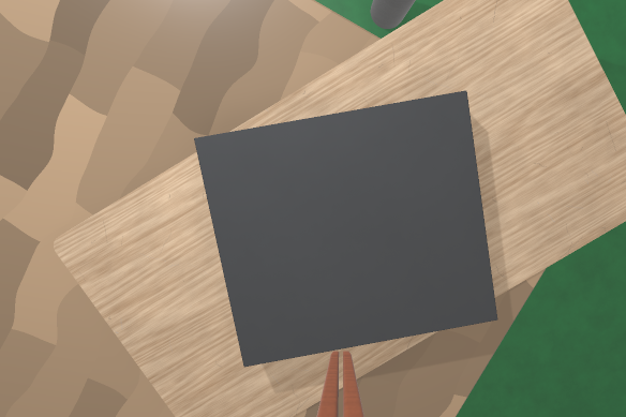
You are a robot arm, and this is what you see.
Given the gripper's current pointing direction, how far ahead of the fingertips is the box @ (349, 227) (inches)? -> About 10.0 inches.
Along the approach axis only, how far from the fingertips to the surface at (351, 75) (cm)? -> That'd be 30.2 centimeters.
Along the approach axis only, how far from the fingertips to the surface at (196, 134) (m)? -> Looks like 0.297 meters.
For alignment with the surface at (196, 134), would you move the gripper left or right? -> The surface at (196, 134)? left.
